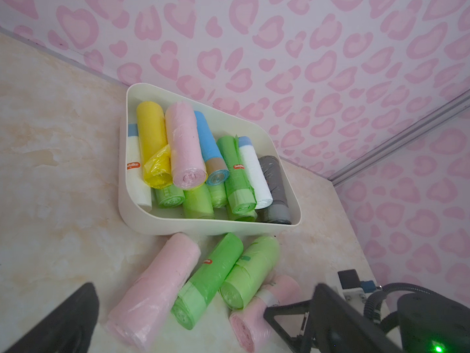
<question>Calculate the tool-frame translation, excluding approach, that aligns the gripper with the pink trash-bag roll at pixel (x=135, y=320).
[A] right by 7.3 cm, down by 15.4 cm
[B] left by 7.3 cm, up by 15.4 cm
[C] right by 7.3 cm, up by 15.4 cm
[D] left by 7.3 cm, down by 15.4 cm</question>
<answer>[D]</answer>
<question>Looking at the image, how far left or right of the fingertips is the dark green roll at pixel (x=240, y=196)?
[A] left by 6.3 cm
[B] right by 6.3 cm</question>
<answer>[B]</answer>
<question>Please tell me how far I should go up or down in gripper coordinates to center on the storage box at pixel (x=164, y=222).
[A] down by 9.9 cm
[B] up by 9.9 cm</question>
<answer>[A]</answer>
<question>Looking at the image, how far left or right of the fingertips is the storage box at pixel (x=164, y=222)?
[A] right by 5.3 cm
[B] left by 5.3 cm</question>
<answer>[B]</answer>
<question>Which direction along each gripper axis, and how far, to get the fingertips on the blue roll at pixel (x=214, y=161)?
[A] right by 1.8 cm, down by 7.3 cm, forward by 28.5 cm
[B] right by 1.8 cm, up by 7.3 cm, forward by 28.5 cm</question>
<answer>[A]</answer>
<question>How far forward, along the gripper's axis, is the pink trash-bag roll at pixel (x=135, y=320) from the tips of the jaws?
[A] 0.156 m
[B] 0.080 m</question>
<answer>[B]</answer>
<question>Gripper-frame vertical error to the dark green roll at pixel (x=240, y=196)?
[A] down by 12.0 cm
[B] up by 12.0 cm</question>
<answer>[A]</answer>
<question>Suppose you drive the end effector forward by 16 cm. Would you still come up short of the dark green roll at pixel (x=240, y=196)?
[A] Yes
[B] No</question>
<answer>[A]</answer>
